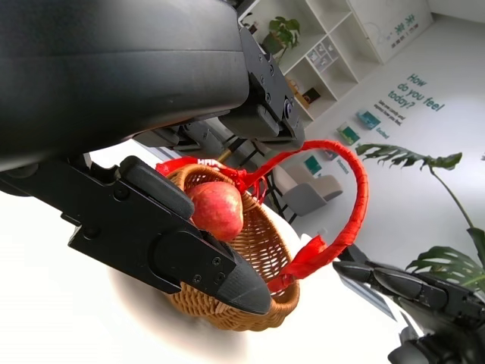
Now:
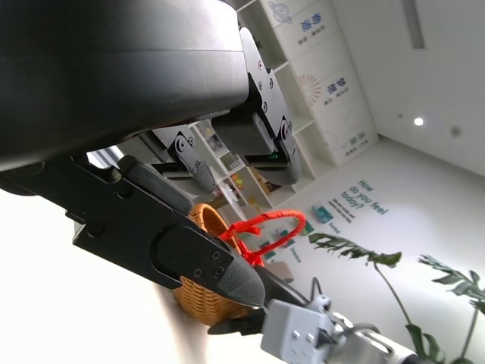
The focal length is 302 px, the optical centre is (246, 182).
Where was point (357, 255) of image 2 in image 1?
[410, 162]
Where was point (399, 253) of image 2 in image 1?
[459, 154]
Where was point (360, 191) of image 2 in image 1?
[410, 88]
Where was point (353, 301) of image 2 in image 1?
[406, 205]
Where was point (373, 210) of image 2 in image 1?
[426, 107]
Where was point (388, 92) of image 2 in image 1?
out of view
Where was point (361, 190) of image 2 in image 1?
[411, 87]
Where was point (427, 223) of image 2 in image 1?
out of view
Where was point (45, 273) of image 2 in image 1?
[88, 290]
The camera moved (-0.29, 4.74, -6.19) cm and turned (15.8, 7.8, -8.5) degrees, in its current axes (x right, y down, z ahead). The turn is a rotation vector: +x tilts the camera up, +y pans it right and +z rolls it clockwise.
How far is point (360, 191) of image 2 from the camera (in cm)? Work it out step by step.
Same point in image 1: (410, 88)
Lens distortion: small
Corrected for the turn = (410, 88) rotated by (-15.8, -7.8, 8.5) degrees = (361, 197)
Shift in y = 197 − 191 = 6 px, too small to triangulate
Depth ≈ 364.8 cm
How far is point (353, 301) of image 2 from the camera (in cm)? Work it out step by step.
Same point in image 1: (406, 205)
Lens distortion: small
Corrected for the turn = (406, 205) rotated by (-15.8, -7.8, 8.5) degrees = (354, 310)
Shift in y = 310 − 301 = 9 px, too small to triangulate
Depth ≈ 270.9 cm
